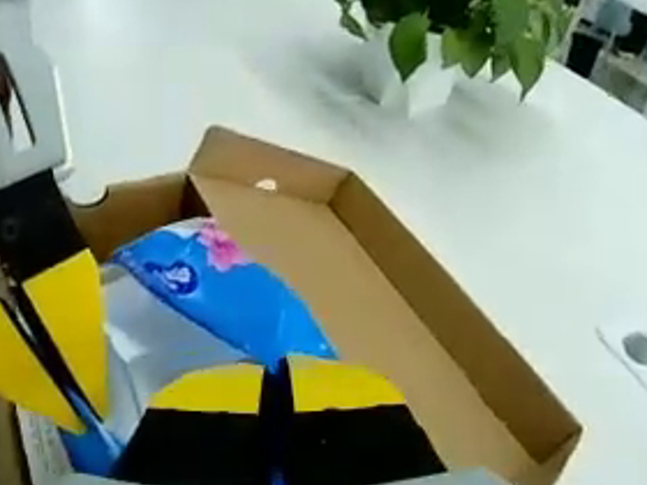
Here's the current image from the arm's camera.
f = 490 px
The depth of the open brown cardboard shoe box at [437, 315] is 0.36 m.
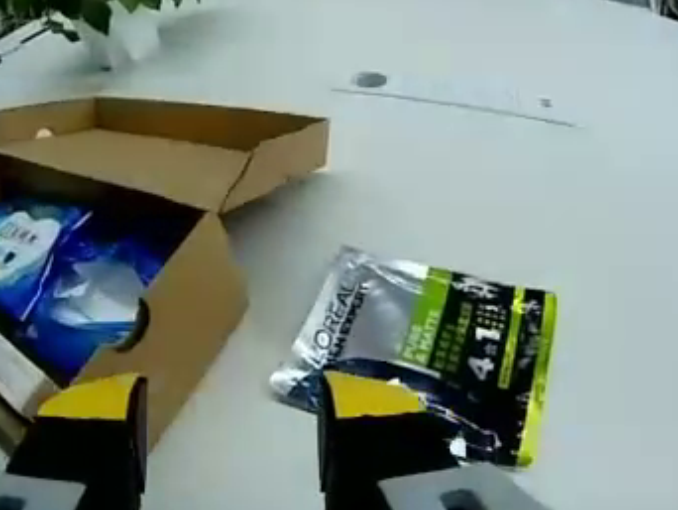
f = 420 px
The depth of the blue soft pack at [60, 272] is 0.23 m.
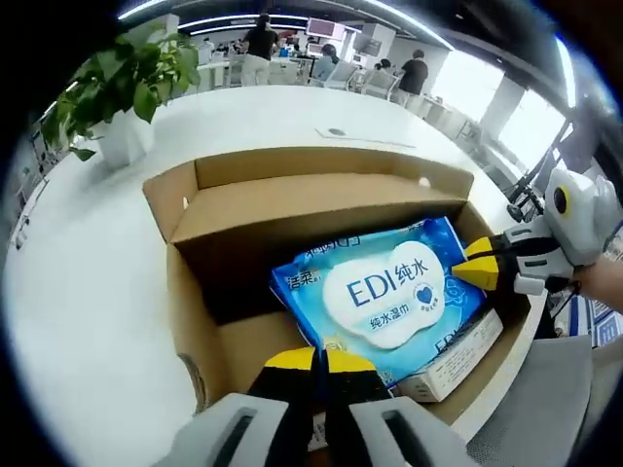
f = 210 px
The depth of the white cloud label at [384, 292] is 0.14 m.
